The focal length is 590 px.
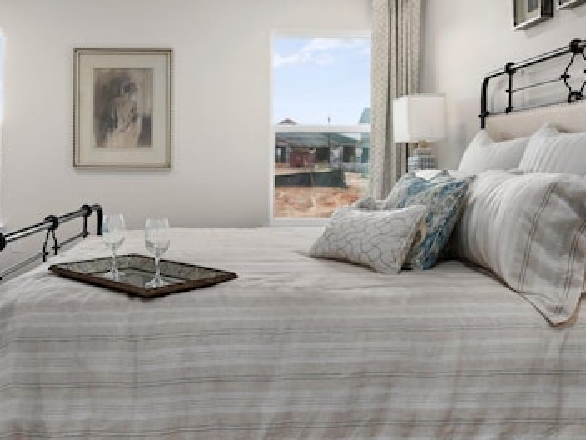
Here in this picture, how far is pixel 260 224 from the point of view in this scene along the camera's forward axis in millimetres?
4571

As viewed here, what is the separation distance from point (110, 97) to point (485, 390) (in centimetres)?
362

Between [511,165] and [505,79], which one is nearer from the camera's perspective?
[511,165]

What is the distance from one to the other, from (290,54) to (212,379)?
357 centimetres

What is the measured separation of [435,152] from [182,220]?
1.94 meters

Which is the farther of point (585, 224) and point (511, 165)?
point (511, 165)

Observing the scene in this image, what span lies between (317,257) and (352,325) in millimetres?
632

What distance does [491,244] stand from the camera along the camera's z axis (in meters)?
1.81

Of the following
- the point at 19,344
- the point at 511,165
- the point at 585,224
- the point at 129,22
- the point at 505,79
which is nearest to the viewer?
the point at 19,344

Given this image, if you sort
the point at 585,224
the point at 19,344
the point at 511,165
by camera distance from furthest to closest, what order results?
the point at 511,165 > the point at 585,224 > the point at 19,344

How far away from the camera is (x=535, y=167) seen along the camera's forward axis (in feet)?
7.62

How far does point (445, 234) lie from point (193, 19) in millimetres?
3091

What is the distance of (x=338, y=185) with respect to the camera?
475 cm

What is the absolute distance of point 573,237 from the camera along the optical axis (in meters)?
1.68

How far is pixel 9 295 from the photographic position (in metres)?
1.50

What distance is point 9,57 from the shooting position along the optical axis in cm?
420

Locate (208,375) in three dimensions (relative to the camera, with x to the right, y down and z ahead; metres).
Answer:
(-0.21, 0.37, 1.44)

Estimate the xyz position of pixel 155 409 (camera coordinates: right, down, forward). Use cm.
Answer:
(-33, 44, 140)

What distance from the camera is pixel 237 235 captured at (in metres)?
2.77

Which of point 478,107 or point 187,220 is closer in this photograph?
point 478,107

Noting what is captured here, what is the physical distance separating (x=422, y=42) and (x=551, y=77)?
1739 mm

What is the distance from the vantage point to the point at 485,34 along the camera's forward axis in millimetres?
3535

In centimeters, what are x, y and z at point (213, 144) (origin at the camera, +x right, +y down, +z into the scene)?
(-61, -59, 447)
